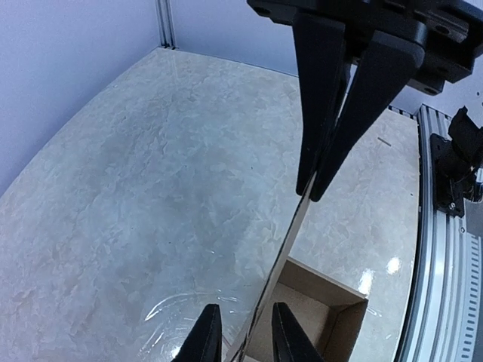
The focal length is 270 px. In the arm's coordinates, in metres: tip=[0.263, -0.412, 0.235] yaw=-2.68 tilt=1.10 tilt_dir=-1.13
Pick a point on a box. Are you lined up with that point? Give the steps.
Box: pixel (329, 311)
Going straight down, the gripper lands at: (241, 340)
Offset right in the image ≈ 0.105 m
Offset up in the image ≈ 0.028 m
Image right, in the arm's axes = (cos(yaw), sin(yaw)) = (cos(-2.68), sin(-2.68)) = (-0.895, -0.445)
Image up, in the arm's axes = (-sin(yaw), cos(yaw)) = (0.445, -0.895)
Move = offset right × image right + offset up × image up = 0.105 × (-0.895, -0.445) + 0.028 × (0.445, -0.895) = (-0.082, -0.072) m
Goal = tip + move = (0.263, -0.412) + (-0.082, -0.072) = (0.181, -0.484) m
Length of the move = √((-0.082)² + (-0.072)²) = 0.109 m
Lined up (within 0.02 m)? 0.109 ≥ 0.02, so no
